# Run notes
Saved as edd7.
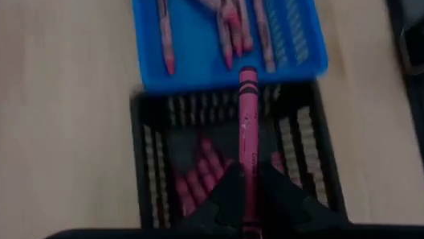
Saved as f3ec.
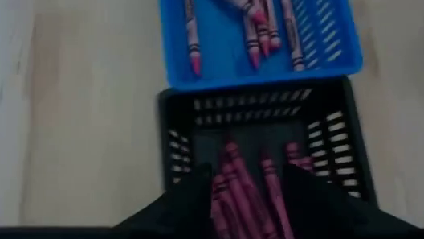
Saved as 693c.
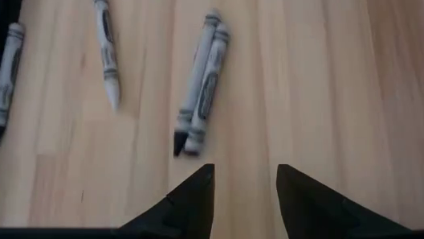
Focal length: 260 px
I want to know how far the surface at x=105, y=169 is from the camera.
6.2 inches.
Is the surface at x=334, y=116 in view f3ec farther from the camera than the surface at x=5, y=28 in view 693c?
No.
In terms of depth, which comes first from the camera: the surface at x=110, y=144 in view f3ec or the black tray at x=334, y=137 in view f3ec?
The black tray at x=334, y=137 in view f3ec.
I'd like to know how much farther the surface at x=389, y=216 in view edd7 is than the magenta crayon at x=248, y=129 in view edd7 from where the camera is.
3.7 inches.
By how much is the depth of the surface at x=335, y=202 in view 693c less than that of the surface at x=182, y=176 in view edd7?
4.7 inches.
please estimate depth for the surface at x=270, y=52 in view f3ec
8.1 inches.
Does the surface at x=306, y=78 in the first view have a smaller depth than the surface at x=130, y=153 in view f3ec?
Yes.
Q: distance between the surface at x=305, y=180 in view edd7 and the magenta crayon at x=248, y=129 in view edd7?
3.6 inches.
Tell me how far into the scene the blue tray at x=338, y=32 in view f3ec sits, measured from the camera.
6.4 inches.
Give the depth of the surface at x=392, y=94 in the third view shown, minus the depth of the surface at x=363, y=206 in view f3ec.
2.4 inches.
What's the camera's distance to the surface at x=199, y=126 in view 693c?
5.6 inches.
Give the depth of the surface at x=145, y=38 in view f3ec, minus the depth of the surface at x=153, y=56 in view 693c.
1.7 inches.
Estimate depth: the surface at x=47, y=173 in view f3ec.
7.4 inches.
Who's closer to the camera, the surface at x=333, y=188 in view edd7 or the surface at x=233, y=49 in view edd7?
The surface at x=333, y=188 in view edd7.
